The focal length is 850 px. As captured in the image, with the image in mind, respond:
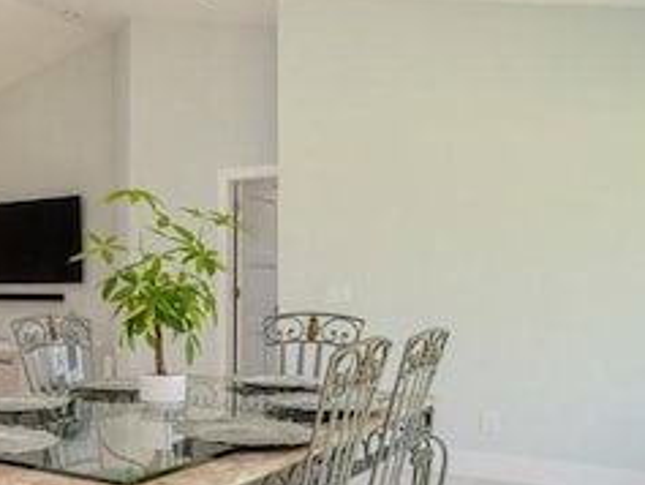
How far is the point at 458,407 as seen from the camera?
5.29 m

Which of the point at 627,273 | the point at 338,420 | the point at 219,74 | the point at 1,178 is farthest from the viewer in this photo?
the point at 1,178

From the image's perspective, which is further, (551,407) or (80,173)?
(80,173)

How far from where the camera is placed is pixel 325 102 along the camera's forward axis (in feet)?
18.2

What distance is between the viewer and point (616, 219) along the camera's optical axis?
507 cm

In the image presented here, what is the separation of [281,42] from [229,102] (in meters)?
1.39

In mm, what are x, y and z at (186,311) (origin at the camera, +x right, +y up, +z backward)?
(-416, -209, -2542)

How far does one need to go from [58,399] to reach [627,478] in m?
3.48

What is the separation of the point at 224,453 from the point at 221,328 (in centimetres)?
508

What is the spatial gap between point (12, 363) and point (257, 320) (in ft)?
7.20

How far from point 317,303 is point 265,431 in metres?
3.29

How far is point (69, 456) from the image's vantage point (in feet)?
6.11

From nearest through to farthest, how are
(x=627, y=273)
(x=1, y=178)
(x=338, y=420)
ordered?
(x=338, y=420)
(x=627, y=273)
(x=1, y=178)

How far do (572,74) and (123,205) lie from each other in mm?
3741

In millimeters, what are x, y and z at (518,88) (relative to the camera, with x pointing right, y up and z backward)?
(1030, 854, -5260)

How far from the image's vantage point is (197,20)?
6777mm

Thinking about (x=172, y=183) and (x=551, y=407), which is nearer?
(x=551, y=407)

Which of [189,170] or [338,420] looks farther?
[189,170]

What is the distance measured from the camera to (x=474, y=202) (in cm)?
529

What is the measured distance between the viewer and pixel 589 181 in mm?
5124

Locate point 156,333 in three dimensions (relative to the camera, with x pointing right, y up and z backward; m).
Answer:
(-0.51, -0.28, -2.54)

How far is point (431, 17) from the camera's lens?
5.38 meters

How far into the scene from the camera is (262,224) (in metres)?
7.30
